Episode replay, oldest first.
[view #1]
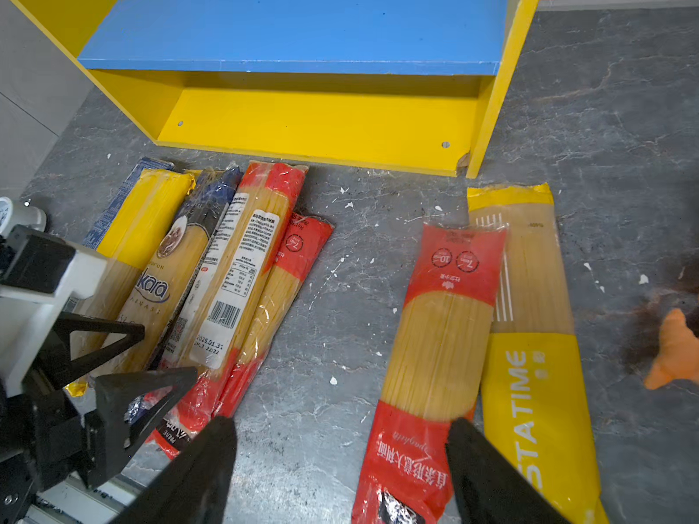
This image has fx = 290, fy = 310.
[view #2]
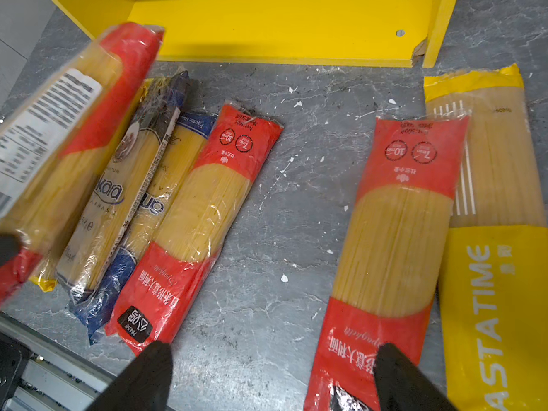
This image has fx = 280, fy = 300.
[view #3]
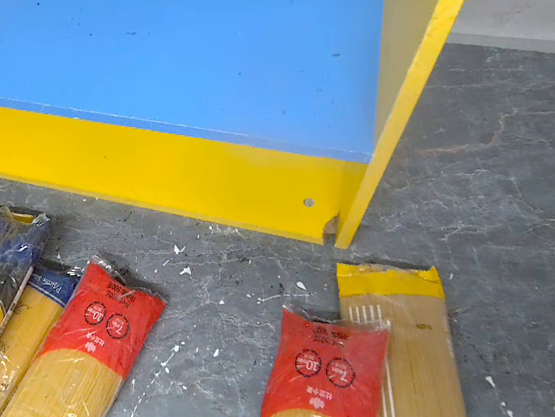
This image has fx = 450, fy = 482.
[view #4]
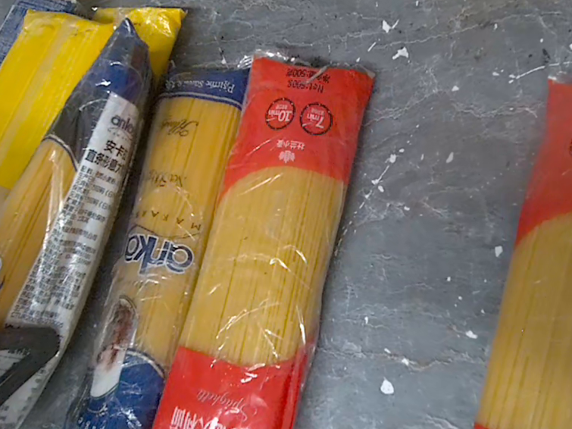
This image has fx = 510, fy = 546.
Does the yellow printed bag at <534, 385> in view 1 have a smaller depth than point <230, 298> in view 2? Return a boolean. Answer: True
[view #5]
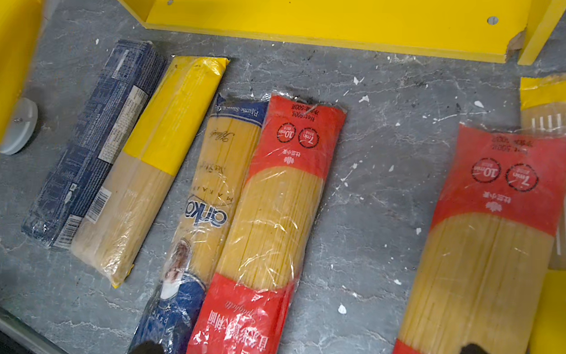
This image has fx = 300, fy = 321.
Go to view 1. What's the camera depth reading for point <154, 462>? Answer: Around 31.3 cm
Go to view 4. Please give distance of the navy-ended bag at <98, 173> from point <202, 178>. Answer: Around 6.4 cm
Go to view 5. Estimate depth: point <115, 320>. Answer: Around 35.7 cm
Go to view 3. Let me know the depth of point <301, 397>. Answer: Around 37.6 cm
